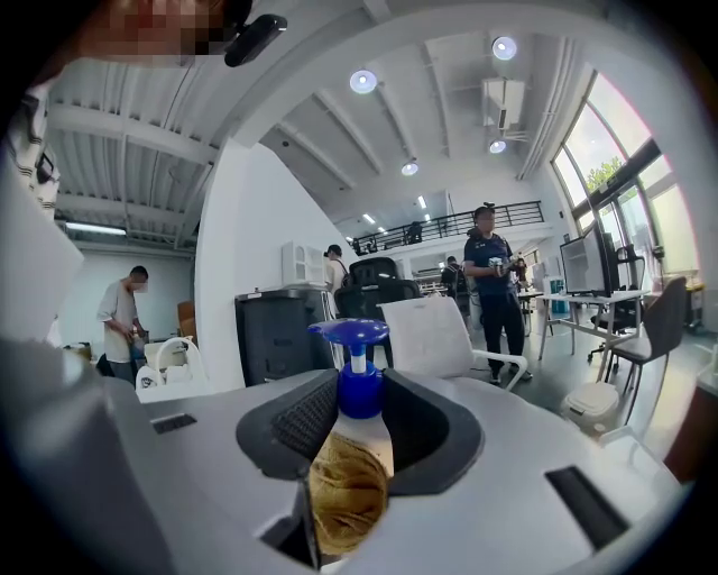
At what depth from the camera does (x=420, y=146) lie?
4525 mm

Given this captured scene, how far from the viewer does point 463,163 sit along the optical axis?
4641 millimetres

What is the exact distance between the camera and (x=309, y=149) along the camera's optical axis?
429.8 centimetres

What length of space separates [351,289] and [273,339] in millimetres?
578

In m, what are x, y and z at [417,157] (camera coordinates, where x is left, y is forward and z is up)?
(-2.026, 4.958, 4.562)

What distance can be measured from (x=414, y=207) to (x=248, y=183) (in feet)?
19.614

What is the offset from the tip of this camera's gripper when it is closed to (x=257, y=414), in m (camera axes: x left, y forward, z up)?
(0.034, -0.055, 0.003)

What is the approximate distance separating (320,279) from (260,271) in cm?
99.8

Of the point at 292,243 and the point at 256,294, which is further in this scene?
the point at 292,243

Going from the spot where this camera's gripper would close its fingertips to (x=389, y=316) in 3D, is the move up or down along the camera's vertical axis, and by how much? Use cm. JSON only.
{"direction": "down", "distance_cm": 8.5}

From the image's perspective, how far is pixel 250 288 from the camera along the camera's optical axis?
1915mm

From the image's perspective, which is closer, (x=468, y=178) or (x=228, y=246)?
(x=228, y=246)

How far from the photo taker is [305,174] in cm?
514.5

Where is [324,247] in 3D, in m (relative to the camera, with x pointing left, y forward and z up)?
(0.723, 3.365, 0.809)

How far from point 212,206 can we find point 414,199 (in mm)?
6633

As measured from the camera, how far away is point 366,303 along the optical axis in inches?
38.28

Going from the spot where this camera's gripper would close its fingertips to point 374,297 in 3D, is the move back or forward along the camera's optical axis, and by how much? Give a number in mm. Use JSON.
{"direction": "forward", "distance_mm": 839}

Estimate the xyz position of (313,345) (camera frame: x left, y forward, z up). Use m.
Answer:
(0.299, 1.033, -0.371)

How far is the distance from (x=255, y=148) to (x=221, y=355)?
2.963 m

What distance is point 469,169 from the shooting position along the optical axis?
15.060 feet

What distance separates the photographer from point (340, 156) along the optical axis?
4.922m

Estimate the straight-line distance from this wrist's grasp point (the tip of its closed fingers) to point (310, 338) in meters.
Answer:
0.997

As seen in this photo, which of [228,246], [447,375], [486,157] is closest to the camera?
[447,375]

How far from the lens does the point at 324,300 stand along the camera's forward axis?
4.087 feet

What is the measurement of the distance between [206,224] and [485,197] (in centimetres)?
687.5

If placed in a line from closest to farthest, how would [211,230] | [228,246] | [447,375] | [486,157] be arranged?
[447,375], [211,230], [228,246], [486,157]
